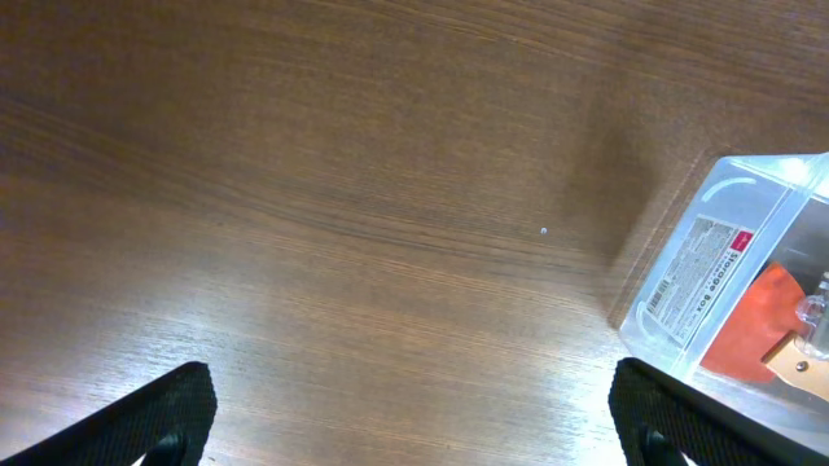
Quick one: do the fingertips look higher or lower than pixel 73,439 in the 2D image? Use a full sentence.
The fingertips are higher in the 2D image.
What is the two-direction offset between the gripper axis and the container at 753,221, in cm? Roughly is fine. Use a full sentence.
To center the container at 753,221 on the tool axis, the gripper moves 20cm right and 3cm down.
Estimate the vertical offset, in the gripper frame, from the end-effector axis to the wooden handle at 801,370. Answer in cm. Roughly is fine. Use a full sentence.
The up/down offset of the wooden handle at 801,370 from the tool axis, in the gripper frame, is 17cm down.
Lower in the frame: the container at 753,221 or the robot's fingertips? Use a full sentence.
In the frame, the robot's fingertips appear lower than the container at 753,221.
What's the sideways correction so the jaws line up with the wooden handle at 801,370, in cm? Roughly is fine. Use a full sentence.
The lateral offset of the wooden handle at 801,370 from the gripper fingertips is 31cm right.
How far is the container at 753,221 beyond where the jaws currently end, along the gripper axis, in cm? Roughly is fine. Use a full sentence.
Projected onto the approach axis, the distance from the fingertips to the container at 753,221 comes to 15cm.
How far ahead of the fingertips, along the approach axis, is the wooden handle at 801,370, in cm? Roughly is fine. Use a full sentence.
Along the gripper's pointing direction, the wooden handle at 801,370 lies ahead of the fingertips by 18cm.
